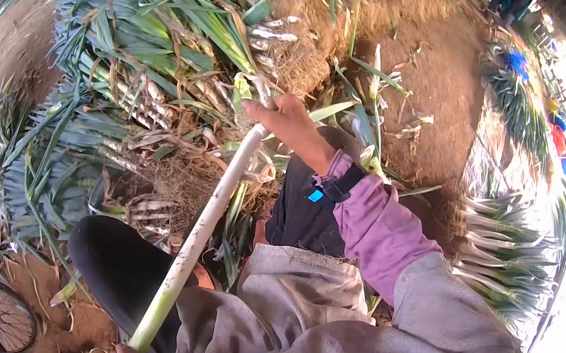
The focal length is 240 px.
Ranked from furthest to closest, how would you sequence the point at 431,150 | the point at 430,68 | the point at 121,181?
1. the point at 430,68
2. the point at 431,150
3. the point at 121,181

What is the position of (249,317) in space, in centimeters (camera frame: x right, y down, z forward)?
(-5.0, 21.7, 31.9)

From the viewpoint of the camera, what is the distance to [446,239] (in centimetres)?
70.2

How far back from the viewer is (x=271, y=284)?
363 millimetres

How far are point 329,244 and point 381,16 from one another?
1243 mm

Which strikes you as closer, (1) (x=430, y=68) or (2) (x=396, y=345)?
(2) (x=396, y=345)

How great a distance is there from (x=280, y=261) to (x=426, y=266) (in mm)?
253

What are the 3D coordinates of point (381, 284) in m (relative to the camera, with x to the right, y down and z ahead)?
(0.154, 0.167, 0.319)

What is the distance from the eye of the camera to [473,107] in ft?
3.609

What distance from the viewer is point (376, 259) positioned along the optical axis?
316 mm

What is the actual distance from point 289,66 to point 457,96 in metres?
1.106

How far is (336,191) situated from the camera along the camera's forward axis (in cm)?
32.2

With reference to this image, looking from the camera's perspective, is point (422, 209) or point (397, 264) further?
point (422, 209)

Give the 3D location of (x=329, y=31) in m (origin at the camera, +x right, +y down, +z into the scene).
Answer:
(0.182, -0.553, 0.776)

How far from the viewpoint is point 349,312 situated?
34.7cm

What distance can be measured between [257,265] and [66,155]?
70.1cm

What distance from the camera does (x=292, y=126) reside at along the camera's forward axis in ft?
1.026

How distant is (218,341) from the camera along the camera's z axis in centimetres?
27.5

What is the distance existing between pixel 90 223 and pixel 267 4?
721 mm

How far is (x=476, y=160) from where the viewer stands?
38.23 inches

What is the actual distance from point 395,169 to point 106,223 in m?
0.925

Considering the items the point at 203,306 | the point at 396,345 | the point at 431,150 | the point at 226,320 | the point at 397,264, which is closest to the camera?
the point at 396,345

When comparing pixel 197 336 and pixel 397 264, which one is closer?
pixel 397 264
